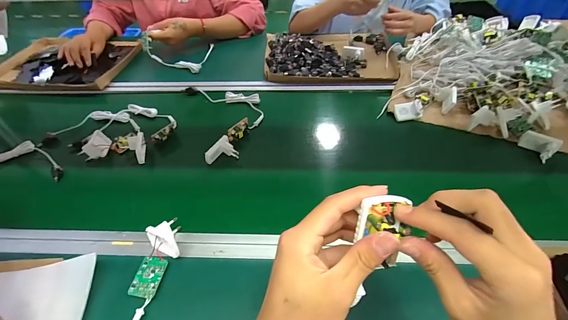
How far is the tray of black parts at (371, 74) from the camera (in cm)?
81.6
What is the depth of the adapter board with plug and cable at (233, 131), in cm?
65.3
